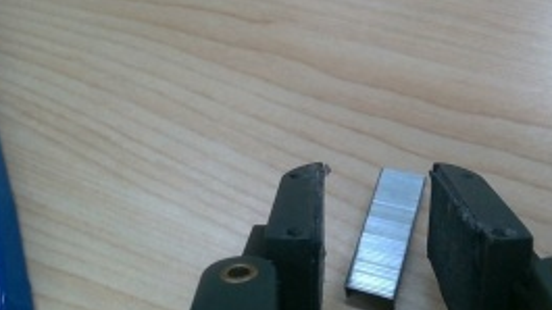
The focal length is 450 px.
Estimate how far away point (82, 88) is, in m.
0.17
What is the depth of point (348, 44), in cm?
16.9
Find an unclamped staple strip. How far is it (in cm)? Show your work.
Pixel: (386, 234)
Opposite edges: (360, 233), (407, 244)
Size in pixels = sqrt((407 - 360)**2 + (244 - 233)**2) = 48 px
True size ~ 1.2 cm
Depth = focal length * true size / size in pixels = 450 * 1.2 / 48 = 11.2 cm
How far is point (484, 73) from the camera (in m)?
0.15
